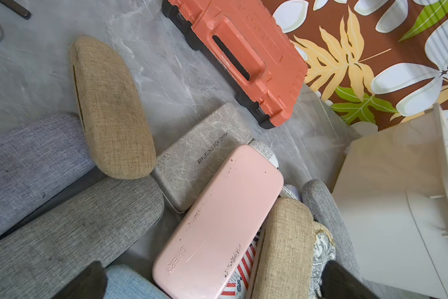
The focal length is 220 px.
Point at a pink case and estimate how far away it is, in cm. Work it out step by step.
Position in the image: (195, 263)
Edge pixels: (189, 209), (247, 247)
Size in the image = √((247 - 189)² + (247 - 209)²) = 69 px
Real size ≈ 7.0 cm
Depth = focal length × real size / size in the image = 220 × 7.0 / 69 = 22.3 cm
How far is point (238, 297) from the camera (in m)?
0.242
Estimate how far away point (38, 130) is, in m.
0.180
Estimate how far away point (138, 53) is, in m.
0.301
